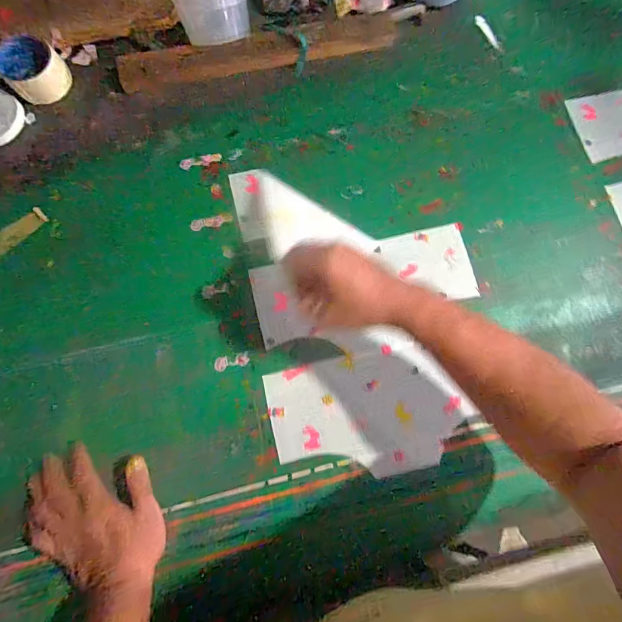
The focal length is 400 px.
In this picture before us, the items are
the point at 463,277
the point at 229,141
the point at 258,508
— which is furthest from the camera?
the point at 229,141

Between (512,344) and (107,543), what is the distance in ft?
1.578

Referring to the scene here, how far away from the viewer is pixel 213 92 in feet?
2.014

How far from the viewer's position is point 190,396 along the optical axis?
542mm

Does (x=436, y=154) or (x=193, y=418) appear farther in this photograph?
(x=436, y=154)

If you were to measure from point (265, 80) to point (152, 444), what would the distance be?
1.821ft

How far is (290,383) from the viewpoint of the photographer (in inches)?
21.28

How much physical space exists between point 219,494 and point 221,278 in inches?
10.83

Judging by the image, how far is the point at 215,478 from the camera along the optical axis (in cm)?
51.6

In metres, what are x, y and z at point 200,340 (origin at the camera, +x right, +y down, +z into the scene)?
(-0.148, 0.038, 0.558)

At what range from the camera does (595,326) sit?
0.528 metres

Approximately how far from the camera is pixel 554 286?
0.544m

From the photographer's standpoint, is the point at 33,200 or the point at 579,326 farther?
the point at 33,200

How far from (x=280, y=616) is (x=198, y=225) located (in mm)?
484

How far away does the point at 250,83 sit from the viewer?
0.622 meters

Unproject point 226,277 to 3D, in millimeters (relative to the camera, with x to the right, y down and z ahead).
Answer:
(-117, -48, 573)

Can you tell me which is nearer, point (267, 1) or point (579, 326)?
point (579, 326)

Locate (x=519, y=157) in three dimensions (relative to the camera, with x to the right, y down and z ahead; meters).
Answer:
(0.320, -0.236, 0.579)

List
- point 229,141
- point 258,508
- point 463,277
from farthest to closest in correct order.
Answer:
point 229,141
point 463,277
point 258,508

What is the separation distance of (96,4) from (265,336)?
0.640 metres

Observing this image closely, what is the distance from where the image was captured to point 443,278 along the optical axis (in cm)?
55.4

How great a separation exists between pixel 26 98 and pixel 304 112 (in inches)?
16.88

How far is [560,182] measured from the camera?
57.1cm
